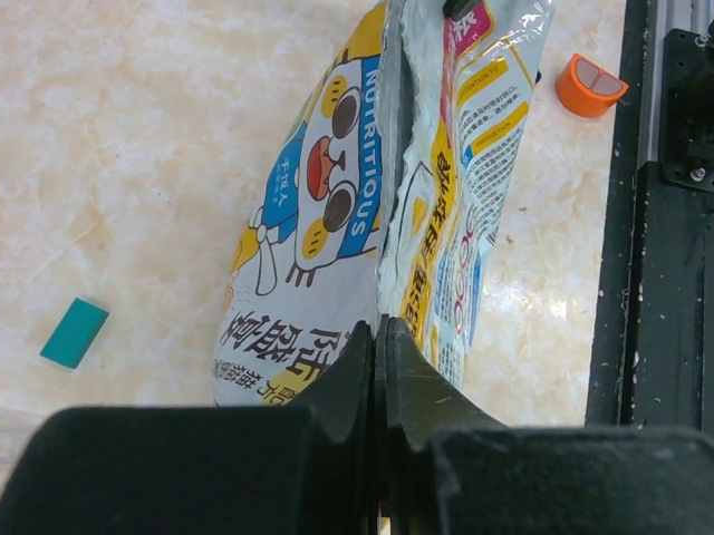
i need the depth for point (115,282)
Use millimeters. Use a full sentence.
In this image, the depth of point (115,282) is roughly 412 millimeters.
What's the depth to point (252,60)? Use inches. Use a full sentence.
Point (252,60) appears at a camera distance of 19.1 inches.
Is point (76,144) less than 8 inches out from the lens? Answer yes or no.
no
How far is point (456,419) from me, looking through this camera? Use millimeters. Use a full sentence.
The distance from the camera to point (456,419) is 80 millimeters.
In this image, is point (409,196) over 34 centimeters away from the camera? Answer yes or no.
no
